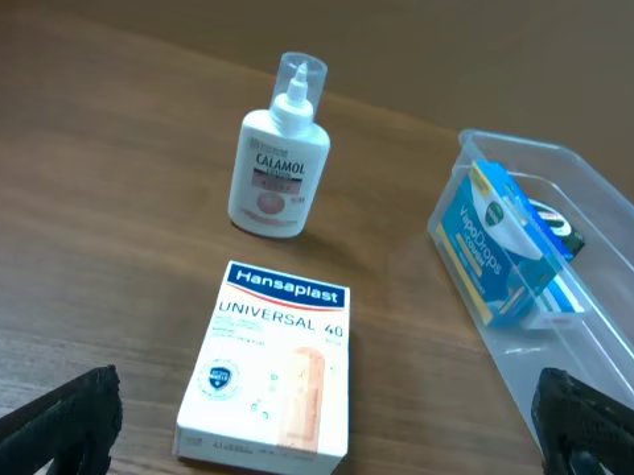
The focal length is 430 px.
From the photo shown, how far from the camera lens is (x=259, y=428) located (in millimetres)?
201

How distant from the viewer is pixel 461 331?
1.078 ft

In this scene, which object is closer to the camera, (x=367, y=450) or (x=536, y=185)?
(x=367, y=450)

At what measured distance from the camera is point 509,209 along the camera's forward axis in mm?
313

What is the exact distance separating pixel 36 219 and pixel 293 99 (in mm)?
199

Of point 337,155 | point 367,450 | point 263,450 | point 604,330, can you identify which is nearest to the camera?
point 263,450

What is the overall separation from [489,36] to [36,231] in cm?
53.3

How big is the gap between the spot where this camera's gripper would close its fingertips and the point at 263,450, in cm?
12.8

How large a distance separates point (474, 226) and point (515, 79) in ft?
1.06

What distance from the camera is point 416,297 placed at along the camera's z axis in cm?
34.4

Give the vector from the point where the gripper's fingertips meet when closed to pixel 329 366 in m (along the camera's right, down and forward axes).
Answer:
(0.005, 0.036, 0.138)

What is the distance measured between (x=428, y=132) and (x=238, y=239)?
1.167 ft

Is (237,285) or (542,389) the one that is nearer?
(542,389)

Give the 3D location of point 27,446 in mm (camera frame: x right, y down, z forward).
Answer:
(-46, 33, 69)

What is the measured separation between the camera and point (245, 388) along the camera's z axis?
21.2cm

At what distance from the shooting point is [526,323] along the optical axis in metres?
0.33

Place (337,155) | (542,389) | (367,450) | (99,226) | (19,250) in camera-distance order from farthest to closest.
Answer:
(337,155) → (99,226) → (19,250) → (367,450) → (542,389)

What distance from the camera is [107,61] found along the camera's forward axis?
497 mm

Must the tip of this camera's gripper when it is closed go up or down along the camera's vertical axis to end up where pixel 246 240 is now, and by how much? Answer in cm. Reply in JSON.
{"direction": "up", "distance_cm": 3.1}

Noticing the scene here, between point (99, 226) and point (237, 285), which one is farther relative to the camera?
point (99, 226)

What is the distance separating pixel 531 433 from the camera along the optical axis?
10.95 inches

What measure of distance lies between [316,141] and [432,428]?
200 mm

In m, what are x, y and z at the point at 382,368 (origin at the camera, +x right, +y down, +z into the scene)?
(0.044, 0.088, 0.286)

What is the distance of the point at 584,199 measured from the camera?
0.38 m

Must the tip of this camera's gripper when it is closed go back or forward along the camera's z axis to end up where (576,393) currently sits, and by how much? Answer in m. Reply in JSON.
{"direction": "back", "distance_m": 0.017}

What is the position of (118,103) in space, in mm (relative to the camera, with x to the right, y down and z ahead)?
(-201, -136, 437)

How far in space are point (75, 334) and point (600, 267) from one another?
15.55 inches
